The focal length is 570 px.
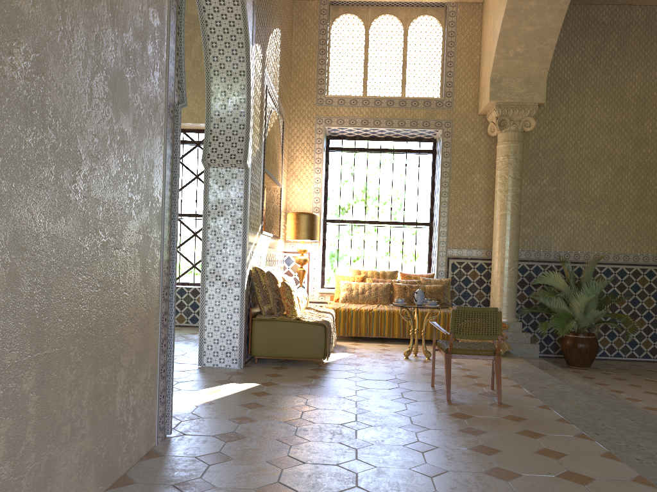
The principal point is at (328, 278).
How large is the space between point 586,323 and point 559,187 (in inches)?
139

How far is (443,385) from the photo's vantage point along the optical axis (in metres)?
8.08

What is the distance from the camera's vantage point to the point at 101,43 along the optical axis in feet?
12.2

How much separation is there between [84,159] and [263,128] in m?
6.77

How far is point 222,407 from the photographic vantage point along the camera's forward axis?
21.2 feet

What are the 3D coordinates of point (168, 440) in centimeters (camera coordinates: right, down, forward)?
(-148, 150, 524)

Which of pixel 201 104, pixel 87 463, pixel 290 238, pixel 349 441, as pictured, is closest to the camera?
pixel 87 463

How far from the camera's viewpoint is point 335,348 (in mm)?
11357

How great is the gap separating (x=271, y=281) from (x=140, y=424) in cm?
483

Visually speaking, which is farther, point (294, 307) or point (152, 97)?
point (294, 307)

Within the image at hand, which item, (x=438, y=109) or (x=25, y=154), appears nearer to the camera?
(x=25, y=154)

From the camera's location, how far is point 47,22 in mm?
3083

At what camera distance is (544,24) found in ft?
37.6

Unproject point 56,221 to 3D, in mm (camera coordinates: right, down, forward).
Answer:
(-1556, -320, 3254)

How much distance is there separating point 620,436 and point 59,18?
6146mm

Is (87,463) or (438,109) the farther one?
(438,109)

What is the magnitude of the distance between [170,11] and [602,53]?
11774mm

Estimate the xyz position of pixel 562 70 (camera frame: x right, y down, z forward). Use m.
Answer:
(5.50, -4.87, 13.36)

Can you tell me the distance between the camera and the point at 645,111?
13.3 meters

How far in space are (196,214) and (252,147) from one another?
229 inches

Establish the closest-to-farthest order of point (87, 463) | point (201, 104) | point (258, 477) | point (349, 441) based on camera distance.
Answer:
point (87, 463) < point (258, 477) < point (349, 441) < point (201, 104)

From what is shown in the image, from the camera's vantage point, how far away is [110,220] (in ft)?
13.0

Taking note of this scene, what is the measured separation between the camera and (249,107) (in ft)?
28.5
